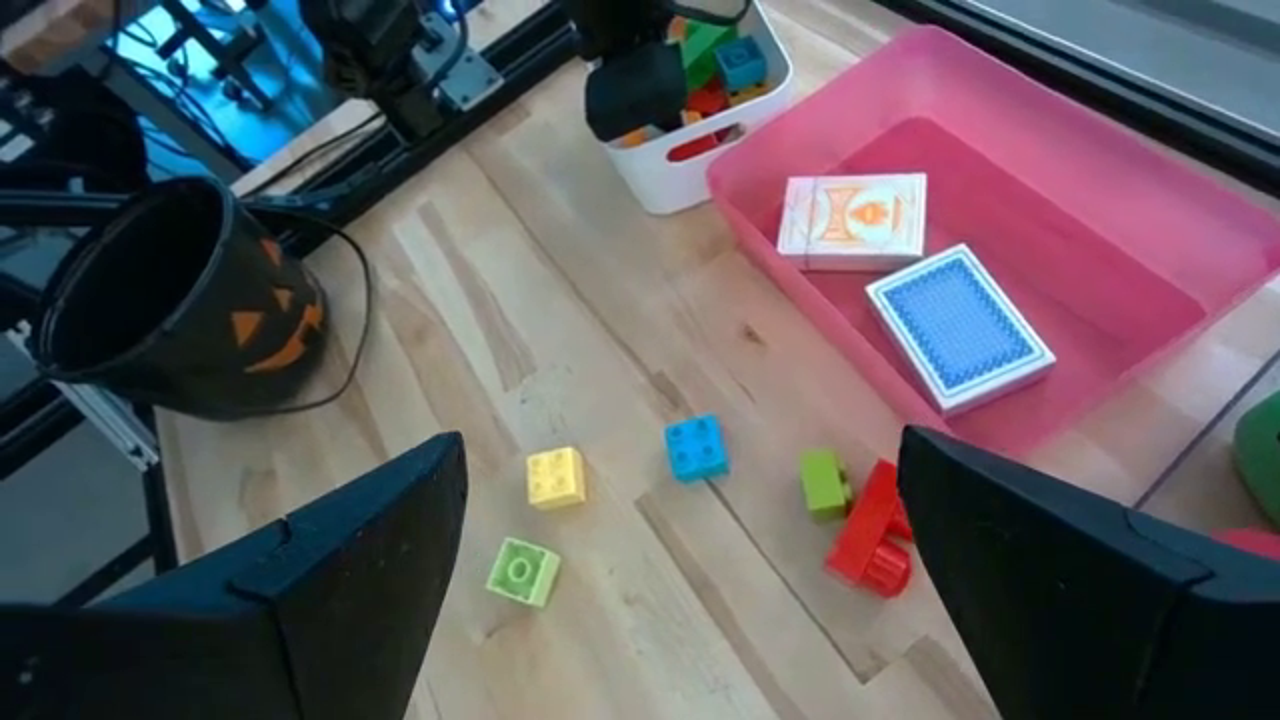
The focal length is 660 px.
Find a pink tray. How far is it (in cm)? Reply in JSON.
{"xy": [1123, 249], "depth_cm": 38.6}
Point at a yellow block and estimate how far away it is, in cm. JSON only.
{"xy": [557, 477], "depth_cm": 41.2}
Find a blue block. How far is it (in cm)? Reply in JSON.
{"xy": [695, 443], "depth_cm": 39.4}
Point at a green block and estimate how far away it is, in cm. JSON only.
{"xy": [527, 567], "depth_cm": 39.3}
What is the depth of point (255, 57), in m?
2.568
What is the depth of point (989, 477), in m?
0.084
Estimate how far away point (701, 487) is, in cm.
40.1
